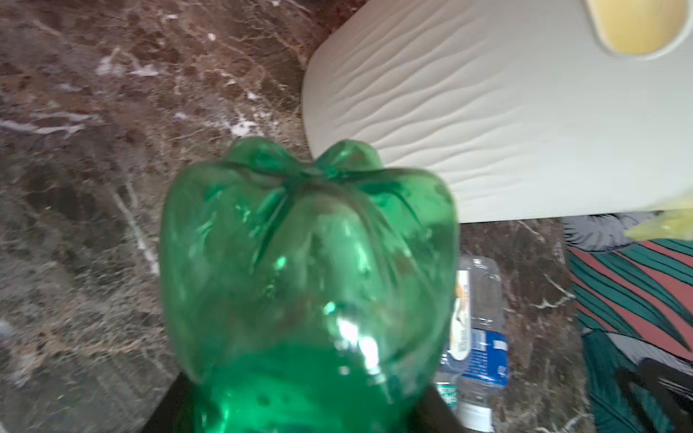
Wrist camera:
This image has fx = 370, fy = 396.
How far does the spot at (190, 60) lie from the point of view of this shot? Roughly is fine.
29 cm.
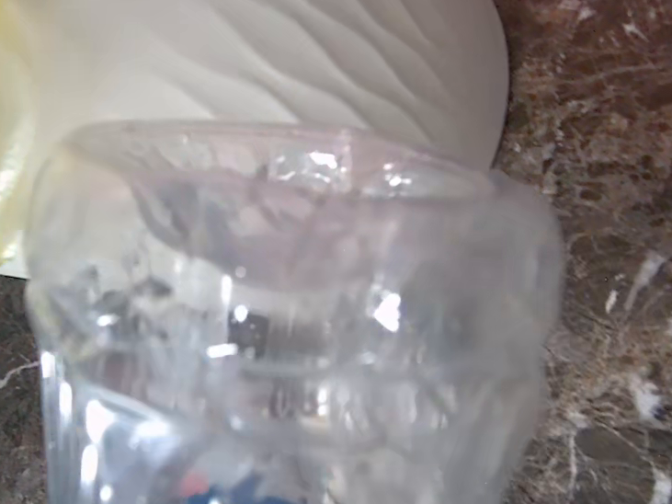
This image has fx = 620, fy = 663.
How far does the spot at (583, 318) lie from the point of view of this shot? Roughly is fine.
27 cm.
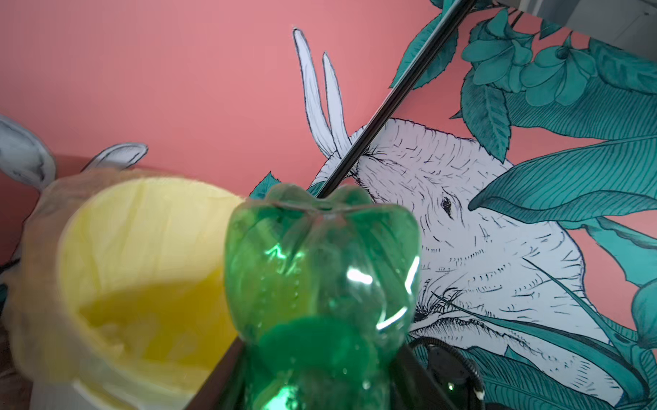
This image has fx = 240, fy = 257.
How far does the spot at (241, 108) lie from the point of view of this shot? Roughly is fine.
45 cm.
